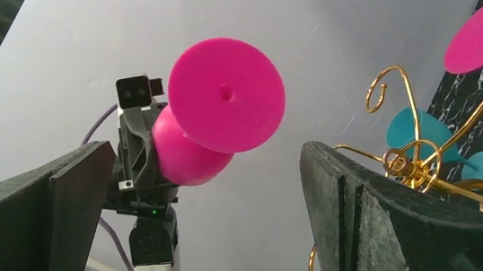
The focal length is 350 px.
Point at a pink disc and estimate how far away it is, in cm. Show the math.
Location: (226, 93)
Endpoints: (184, 52), (269, 137)
Size in the image = √((269 - 184)² + (137 - 52)²) = 120 px
True size ≈ 7.1 cm
Distance from the camera = focal length · true size / size in the image = 350 · 7.1 / 120 = 20.7 cm
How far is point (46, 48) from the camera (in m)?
0.788
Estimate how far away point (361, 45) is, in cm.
84.7
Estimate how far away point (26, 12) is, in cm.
78.4
